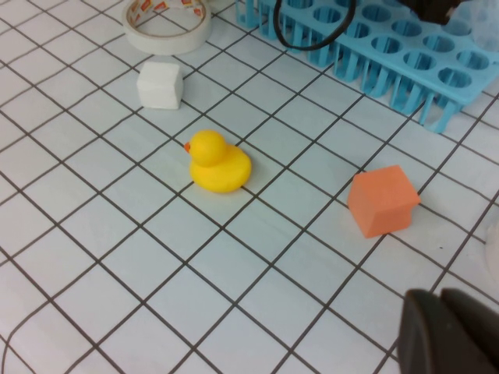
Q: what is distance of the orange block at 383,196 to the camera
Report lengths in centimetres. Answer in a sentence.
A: From the lens, the orange block at 383,196 is about 33.4 centimetres away.
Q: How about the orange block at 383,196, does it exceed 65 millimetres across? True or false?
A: False.
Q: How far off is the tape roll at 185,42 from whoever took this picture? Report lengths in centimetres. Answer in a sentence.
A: The tape roll at 185,42 has a depth from the camera of 48.1 centimetres.
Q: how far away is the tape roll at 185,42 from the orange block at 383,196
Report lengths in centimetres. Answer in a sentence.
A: The tape roll at 185,42 lies at a distance from the orange block at 383,196 of about 26.6 centimetres.
